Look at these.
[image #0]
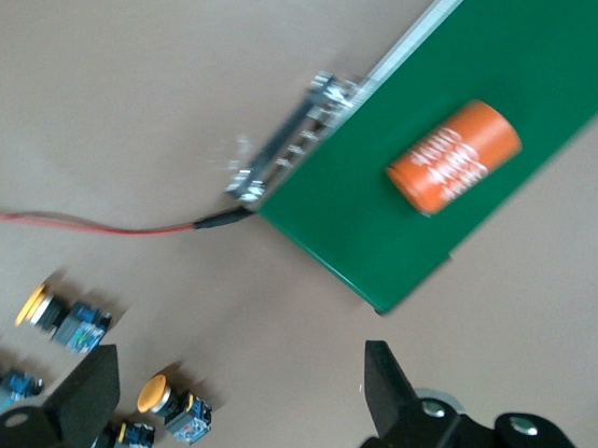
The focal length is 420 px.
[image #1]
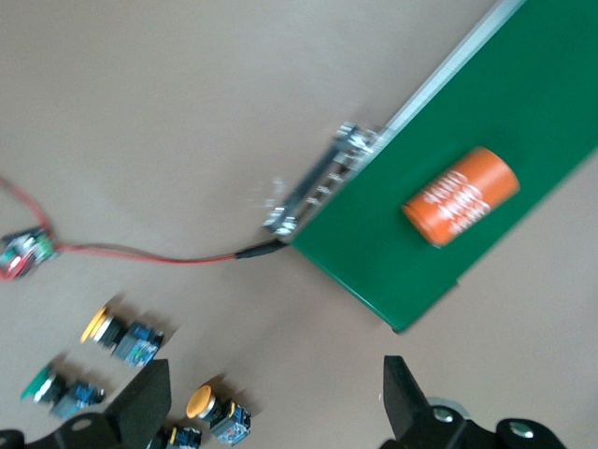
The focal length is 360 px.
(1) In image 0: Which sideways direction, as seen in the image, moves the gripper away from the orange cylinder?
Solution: left
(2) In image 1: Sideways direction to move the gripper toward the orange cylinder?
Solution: right
